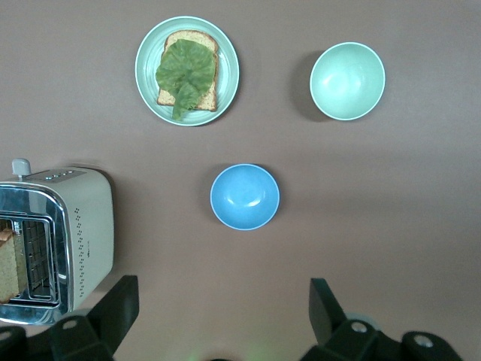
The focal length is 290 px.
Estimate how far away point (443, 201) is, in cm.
61.8
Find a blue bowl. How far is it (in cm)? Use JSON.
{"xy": [245, 196], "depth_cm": 61.5}
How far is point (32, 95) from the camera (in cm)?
58.8
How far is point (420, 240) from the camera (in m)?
0.637
